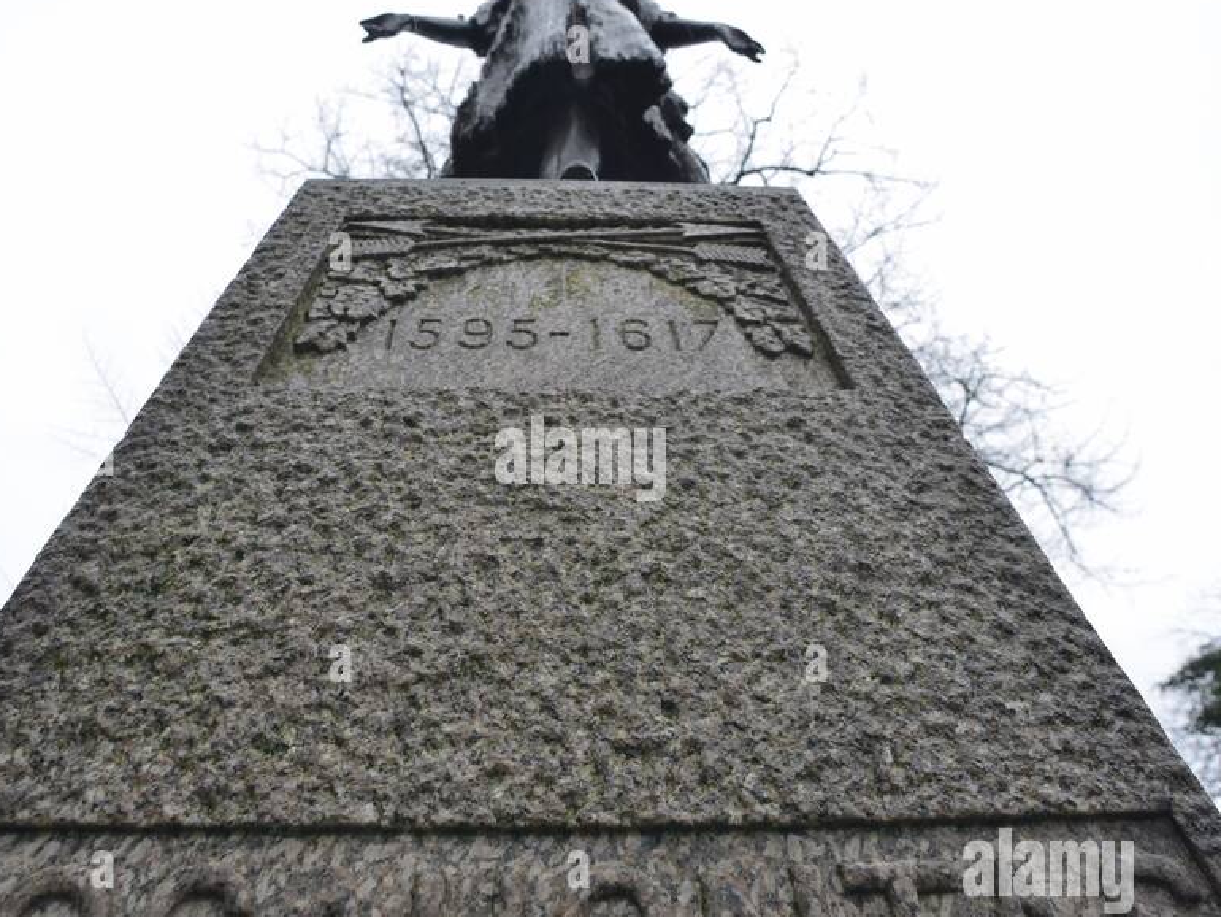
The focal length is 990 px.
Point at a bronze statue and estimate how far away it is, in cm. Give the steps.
Location: (571, 72)
Edge pixels: (360, 23), (757, 61)
Size in the image = √((757 - 360)² + (61 - 23)²) = 399 px
Physical size ≈ 97.1 cm
Distance from the camera = focal length · physical size / size in the image = 990 · 97.1 / 399 = 240.9 cm
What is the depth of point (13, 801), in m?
0.98
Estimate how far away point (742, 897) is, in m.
0.95
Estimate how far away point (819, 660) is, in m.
1.11
